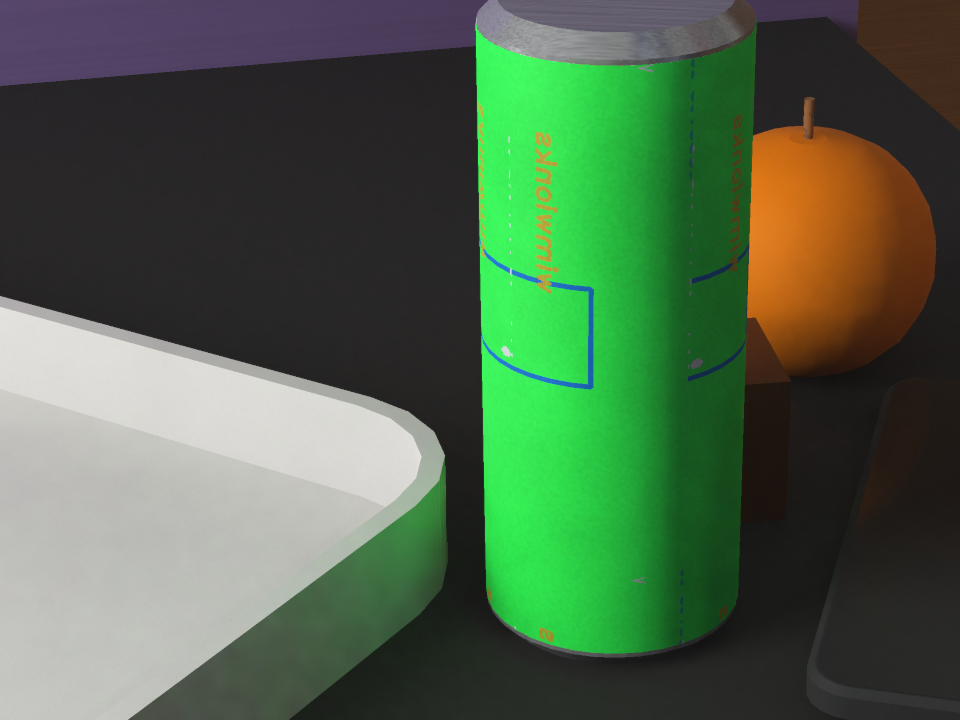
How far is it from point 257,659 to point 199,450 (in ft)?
0.397

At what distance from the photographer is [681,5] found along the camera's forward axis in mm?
455

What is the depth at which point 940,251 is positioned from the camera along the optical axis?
2.264ft

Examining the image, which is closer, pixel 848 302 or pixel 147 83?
pixel 848 302

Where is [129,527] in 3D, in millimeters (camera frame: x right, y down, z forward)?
(-78, 38, 547)

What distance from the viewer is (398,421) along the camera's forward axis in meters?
0.541

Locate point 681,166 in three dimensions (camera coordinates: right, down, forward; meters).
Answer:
(0.037, -0.036, 0.450)

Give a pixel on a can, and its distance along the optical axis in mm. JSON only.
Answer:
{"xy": [614, 317], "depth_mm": 461}

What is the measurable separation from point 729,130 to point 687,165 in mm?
11

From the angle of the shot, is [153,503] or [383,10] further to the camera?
[383,10]

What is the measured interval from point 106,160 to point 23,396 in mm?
175

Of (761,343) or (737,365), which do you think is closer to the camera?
(737,365)

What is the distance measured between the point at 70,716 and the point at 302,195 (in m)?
0.286

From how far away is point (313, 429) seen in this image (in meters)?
0.559

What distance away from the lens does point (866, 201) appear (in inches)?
23.04

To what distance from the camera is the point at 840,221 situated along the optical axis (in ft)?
1.908

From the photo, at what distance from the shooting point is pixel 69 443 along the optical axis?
1.919 feet

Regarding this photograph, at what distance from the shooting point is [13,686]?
489mm
